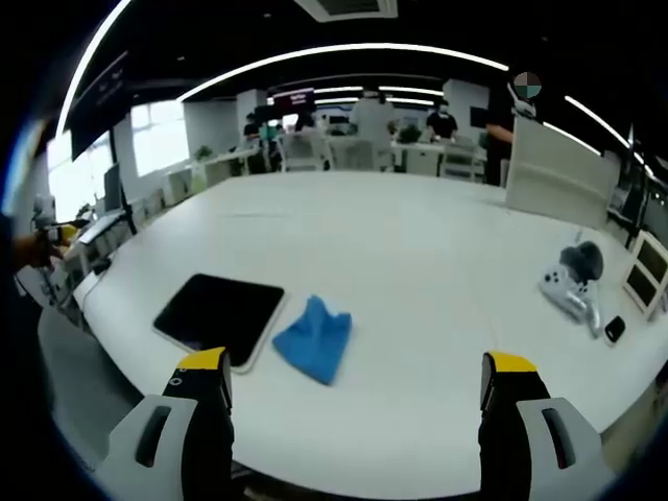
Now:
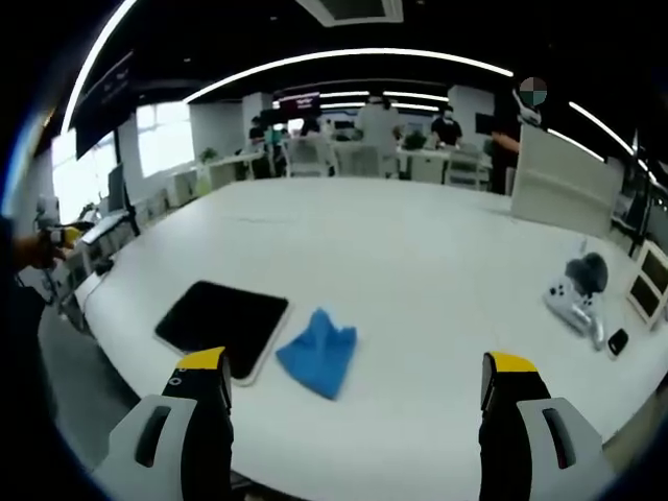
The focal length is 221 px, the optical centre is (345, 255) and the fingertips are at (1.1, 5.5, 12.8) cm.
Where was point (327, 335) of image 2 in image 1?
[323, 323]
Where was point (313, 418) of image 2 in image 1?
[310, 406]
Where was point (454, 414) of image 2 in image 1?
[451, 405]
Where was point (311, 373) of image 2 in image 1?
[307, 359]
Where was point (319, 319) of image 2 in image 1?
[315, 306]
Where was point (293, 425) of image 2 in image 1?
[290, 412]
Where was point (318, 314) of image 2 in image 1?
[314, 301]
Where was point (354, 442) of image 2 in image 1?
[351, 429]
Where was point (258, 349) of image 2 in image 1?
[255, 337]
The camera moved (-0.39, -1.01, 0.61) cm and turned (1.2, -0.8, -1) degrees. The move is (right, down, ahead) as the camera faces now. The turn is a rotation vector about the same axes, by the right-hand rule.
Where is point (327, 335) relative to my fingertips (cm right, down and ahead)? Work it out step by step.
Same point in image 1: (323, 323)
Lens distortion: small
Without the rotation = (323, 323) rotated by (-1.2, 0.8, 1) degrees = (325, 328)
Parallax in y = 328 - 335 = -7 px, too small to triangulate
Depth ≈ 26.7 cm
Right of the camera ≈ -2.3 cm
Down from the camera ≈ 10.2 cm
Offset = (right, down, depth) - fingertips = (-2.3, 10.2, 26.7) - (1.1, 5.5, 12.8) = (-3.4, 4.7, 13.9) cm
Between the fingers? no
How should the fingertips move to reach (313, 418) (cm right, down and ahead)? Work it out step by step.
Same point in image 1: (310, 406)
Lens distortion: too large to triangulate
Depth ≈ 18.7 cm
Right of the camera ≈ -3.4 cm
Down from the camera ≈ 17.3 cm
Offset = (right, down, depth) - fingertips = (-3.4, 17.3, 18.7) - (1.1, 5.5, 12.8) = (-4.5, 11.8, 5.9) cm
Between the fingers? no
